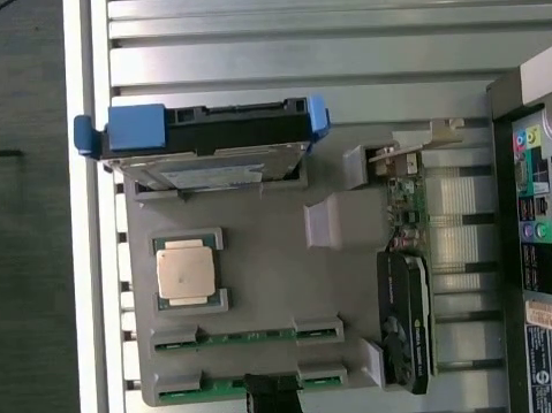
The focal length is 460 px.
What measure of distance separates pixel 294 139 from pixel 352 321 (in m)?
0.196

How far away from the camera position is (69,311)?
1.166 m

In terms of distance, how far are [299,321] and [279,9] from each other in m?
0.255

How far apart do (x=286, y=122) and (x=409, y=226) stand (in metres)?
0.136

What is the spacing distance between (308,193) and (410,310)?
0.402ft

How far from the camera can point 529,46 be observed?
0.392 meters

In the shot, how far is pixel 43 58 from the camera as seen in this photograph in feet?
3.997

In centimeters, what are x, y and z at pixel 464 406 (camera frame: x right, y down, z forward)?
(15.4, 16.4, 37.0)

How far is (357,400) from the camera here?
364 millimetres

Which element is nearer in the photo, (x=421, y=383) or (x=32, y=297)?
(x=421, y=383)

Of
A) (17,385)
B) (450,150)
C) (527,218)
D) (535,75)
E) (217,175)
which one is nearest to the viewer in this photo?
(217,175)

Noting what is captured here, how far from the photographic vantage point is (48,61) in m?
1.218

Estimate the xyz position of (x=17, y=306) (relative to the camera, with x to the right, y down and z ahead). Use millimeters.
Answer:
(-691, 268, 1160)

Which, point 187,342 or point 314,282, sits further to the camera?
point 314,282

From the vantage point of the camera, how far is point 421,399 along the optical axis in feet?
1.208

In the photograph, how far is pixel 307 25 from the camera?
38.2 cm

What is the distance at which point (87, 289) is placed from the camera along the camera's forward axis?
357 millimetres

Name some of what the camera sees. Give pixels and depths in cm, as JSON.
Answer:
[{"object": "ram", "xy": [217, 384], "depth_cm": 34.0}]
